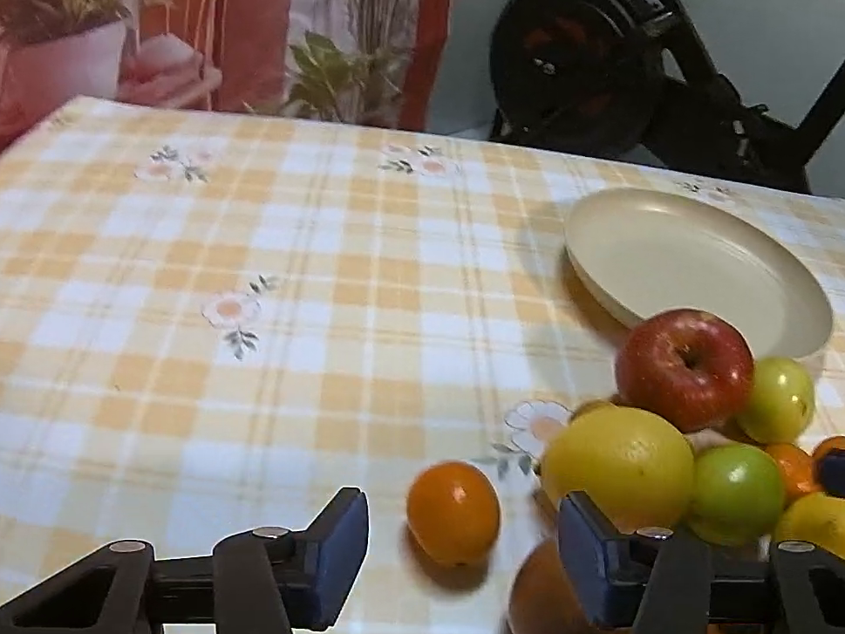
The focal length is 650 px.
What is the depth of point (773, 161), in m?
1.186
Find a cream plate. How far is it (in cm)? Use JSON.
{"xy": [699, 269], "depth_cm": 44.3}
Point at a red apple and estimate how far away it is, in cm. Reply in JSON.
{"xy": [681, 368], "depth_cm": 28.9}
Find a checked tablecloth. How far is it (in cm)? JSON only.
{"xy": [125, 317], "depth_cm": 31.7}
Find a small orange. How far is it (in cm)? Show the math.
Position in the image: (453, 510)
Edge pixels: (452, 571), (455, 461)
Size in pixels = √((455 - 452)² + (571 - 461)²) = 110 px
True size ≈ 4.2 cm
Depth = focal length · true size / size in pixels = 650 · 4.2 / 110 = 24.8 cm
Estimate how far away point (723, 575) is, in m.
0.092
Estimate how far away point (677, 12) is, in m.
1.204
